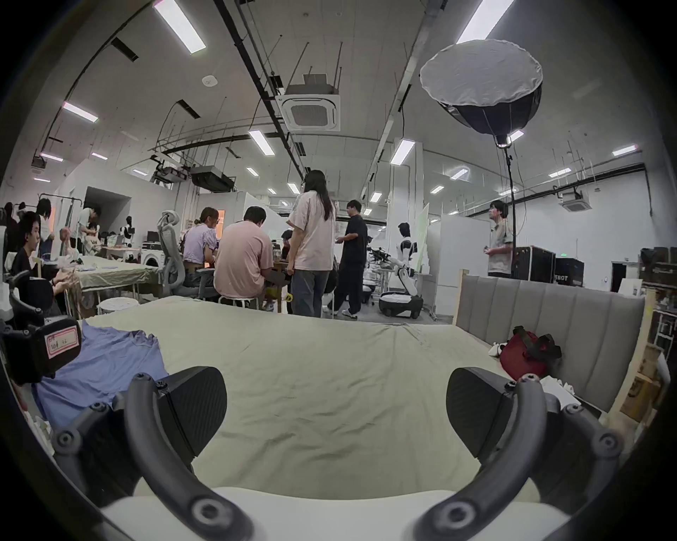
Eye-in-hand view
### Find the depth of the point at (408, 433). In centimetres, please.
32.2 centimetres

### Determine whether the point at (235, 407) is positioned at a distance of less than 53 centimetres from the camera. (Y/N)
Y

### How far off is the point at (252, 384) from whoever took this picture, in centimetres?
45.4 centimetres

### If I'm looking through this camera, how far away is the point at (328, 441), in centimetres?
29.9 centimetres

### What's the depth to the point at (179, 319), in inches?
29.8 inches

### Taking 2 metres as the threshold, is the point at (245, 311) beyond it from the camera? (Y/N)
N

